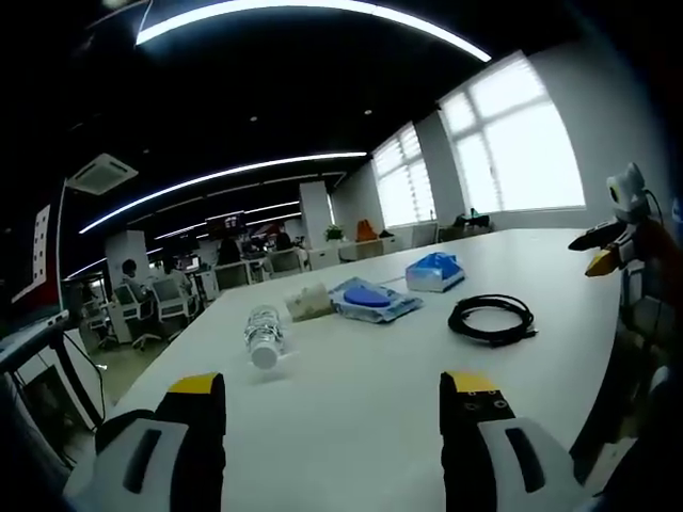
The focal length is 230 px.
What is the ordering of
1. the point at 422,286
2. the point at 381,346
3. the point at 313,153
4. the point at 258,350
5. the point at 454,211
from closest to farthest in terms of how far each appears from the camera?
the point at 258,350 → the point at 381,346 → the point at 422,286 → the point at 454,211 → the point at 313,153

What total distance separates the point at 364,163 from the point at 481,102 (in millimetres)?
3816

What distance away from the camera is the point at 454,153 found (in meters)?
2.903

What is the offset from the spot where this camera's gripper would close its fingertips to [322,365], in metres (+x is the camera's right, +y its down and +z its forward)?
(-0.017, 0.066, 0.139)

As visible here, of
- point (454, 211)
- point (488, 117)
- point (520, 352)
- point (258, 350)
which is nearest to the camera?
point (520, 352)

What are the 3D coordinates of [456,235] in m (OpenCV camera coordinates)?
(1.485, -0.451, 2.556)

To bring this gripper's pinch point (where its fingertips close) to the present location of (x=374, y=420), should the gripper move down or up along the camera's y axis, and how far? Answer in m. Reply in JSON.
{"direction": "down", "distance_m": 0.073}

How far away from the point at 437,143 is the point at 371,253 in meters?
2.316

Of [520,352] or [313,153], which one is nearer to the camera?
[520,352]

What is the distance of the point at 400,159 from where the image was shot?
14.053ft

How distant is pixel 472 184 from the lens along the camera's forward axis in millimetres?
2784

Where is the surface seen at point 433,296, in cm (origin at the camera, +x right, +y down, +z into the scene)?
(19.5, 5.1, 43.2)

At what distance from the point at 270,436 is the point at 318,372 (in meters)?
0.108

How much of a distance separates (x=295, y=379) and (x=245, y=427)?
0.293 feet

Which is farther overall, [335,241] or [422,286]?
[335,241]

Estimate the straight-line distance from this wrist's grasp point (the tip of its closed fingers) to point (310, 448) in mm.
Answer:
89

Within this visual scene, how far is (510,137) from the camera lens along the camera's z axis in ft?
5.945

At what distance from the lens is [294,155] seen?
4.316 meters

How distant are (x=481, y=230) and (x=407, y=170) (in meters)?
2.445

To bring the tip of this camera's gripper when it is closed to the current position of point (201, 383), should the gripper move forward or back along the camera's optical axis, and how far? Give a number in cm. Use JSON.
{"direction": "back", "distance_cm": 4.2}

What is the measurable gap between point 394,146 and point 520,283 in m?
4.935

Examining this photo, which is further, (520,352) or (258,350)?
(258,350)

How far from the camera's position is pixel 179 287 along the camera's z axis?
2.709m

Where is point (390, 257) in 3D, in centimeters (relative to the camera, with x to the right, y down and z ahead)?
(26.4, -6.8, 113.5)

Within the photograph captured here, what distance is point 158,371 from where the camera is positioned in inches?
10.42

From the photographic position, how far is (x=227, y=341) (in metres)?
0.382

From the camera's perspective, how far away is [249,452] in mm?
128
